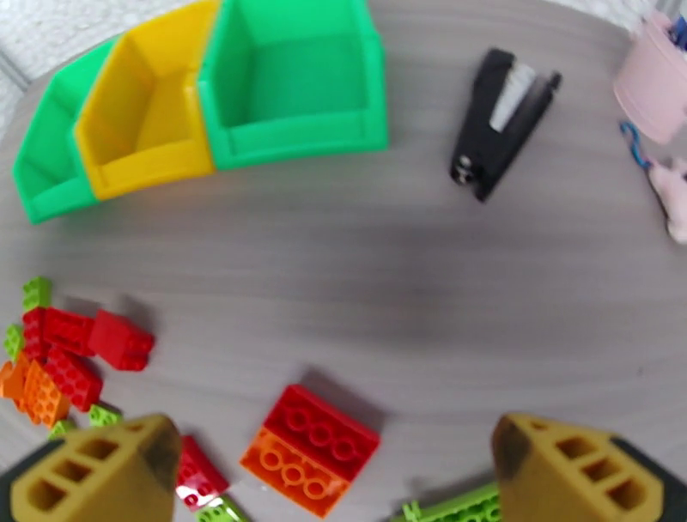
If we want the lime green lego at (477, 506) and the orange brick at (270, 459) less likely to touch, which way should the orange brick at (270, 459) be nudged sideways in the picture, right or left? left
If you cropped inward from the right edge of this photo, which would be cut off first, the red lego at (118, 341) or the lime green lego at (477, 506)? the lime green lego
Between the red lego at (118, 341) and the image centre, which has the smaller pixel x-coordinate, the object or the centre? the object
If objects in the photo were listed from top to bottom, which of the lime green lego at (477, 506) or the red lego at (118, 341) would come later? the lime green lego
